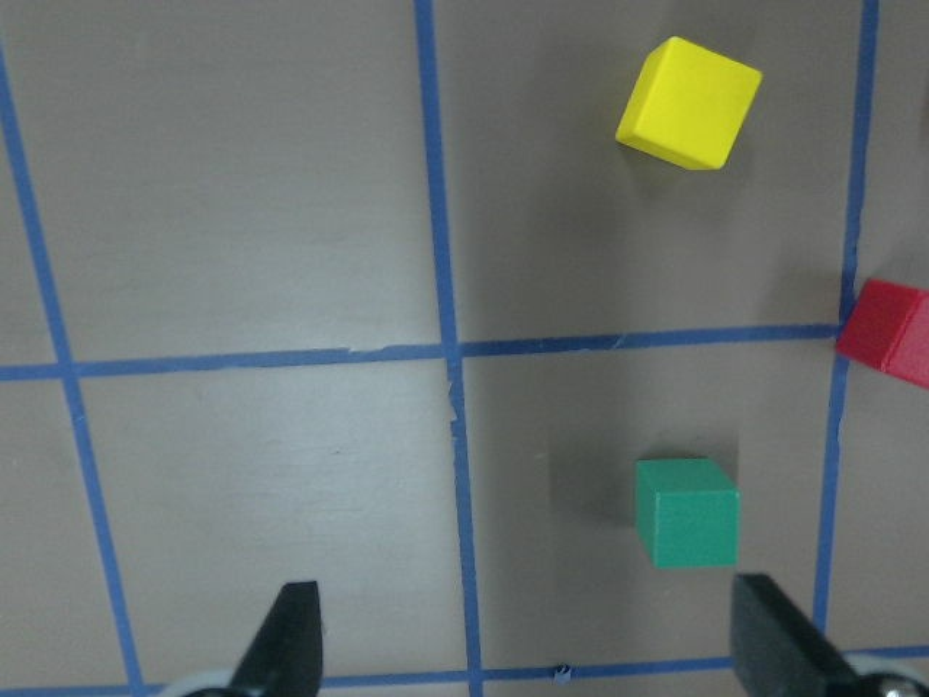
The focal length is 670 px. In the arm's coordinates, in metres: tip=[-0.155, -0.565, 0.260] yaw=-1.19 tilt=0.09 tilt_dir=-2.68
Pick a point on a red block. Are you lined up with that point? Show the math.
Red block: pixel (886, 334)
Spot straight below the gripper: (488, 359)
Gap right in the image ~ 0.222 m
Gap up in the image ~ 0.017 m
Image right, in the arm's axes = (cos(yaw), sin(yaw)) = (cos(-1.19), sin(-1.19)) = (0.372, -0.928)
Image up, in the arm's axes = (-sin(yaw), cos(yaw)) = (0.928, 0.372)
Move = gap right * image right + gap up * image up = 0.222 * (0.372, -0.928) + 0.017 * (0.928, 0.372) = (0.098, -0.200) m
Goal = tip + move = (-0.155, -0.565) + (0.098, -0.200) = (-0.057, -0.765) m
Length of the move = sqrt(0.098**2 + (-0.200)**2) = 0.223 m
Lined up (within 0.02 m)? 0.223 >= 0.02, so no
